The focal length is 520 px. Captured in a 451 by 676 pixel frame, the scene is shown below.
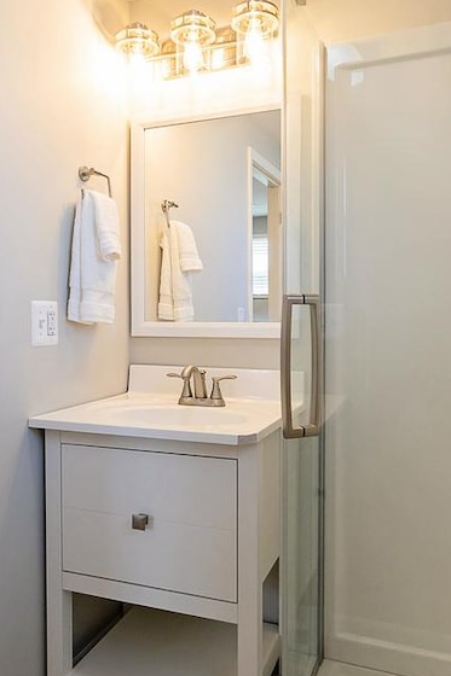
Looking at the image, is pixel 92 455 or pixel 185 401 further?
pixel 185 401

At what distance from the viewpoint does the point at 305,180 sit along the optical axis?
154 centimetres

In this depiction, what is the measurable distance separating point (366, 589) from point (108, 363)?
3.73 feet

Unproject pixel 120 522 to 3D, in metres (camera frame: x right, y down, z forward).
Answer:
(-0.28, 0.50, 1.39)

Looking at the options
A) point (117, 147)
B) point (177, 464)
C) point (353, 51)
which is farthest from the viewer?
point (117, 147)

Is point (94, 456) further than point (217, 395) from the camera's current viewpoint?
No

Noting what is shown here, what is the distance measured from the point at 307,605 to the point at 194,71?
180 cm

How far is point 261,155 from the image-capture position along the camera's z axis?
178 centimetres

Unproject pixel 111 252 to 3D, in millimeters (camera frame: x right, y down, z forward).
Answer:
(-358, -266, 1634)

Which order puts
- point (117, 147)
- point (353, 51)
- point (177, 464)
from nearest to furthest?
point (177, 464), point (353, 51), point (117, 147)

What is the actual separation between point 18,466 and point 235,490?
596 millimetres

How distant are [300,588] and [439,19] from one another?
5.42 feet

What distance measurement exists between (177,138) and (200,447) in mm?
1183

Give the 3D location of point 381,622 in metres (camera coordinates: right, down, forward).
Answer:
(0.49, 0.91, 1.67)

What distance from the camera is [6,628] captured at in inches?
52.6

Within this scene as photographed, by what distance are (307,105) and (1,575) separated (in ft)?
5.05

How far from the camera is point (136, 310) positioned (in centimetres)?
196

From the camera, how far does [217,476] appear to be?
4.25ft

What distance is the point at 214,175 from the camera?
1884 mm

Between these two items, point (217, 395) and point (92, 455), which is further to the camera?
point (217, 395)

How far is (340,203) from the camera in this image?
5.32ft

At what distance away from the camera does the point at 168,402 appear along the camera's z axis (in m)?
1.82

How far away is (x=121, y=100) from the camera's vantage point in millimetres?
1905
